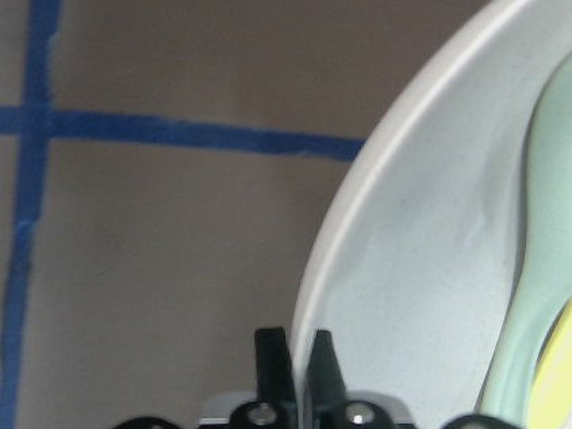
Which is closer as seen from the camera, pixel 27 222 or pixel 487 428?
pixel 487 428

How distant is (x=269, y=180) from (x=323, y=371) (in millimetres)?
133

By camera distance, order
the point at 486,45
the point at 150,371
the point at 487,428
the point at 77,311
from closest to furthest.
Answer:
the point at 487,428, the point at 486,45, the point at 77,311, the point at 150,371

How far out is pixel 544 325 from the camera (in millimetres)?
199

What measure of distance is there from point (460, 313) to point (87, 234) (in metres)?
0.137

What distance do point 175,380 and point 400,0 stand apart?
18.4 centimetres

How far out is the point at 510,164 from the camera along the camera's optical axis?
17.0cm

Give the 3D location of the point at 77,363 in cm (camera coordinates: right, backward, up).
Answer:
(-8.6, -25.7, -6.1)

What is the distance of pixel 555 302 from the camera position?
0.195 m

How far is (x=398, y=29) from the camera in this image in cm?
24.9

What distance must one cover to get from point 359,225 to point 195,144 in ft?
0.347

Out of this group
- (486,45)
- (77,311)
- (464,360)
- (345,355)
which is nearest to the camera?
(486,45)

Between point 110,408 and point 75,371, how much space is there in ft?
0.084

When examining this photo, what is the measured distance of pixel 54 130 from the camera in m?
0.217

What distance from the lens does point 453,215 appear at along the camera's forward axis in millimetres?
171

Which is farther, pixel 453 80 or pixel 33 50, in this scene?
pixel 33 50

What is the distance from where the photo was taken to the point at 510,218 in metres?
0.181

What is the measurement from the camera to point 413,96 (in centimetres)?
14.2

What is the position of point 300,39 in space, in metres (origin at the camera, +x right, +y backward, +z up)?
(0.005, -0.237, 0.065)

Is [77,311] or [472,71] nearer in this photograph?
[472,71]

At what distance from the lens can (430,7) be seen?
0.822 ft

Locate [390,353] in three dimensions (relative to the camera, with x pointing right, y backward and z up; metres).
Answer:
(0.030, -0.187, -0.041)
